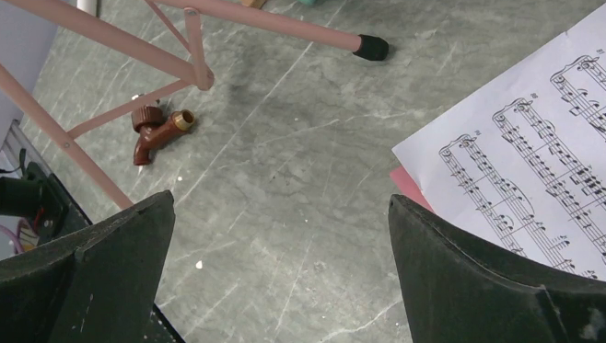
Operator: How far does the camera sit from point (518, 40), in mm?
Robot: 273 mm
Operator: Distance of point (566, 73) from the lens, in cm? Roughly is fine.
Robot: 25 cm
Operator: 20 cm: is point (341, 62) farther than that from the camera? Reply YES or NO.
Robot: YES
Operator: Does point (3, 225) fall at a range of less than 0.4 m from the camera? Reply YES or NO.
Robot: NO
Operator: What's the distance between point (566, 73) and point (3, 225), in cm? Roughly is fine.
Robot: 90 cm
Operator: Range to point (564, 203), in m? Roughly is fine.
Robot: 0.24 m
